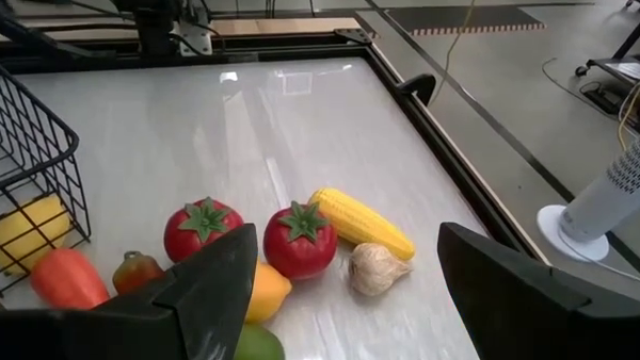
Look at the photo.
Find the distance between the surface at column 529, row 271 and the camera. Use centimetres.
The surface at column 529, row 271 sits about 7.2 cm away.
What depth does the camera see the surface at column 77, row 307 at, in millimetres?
Roughly 273 mm.
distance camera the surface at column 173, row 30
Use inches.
Maybe 22.4 in.
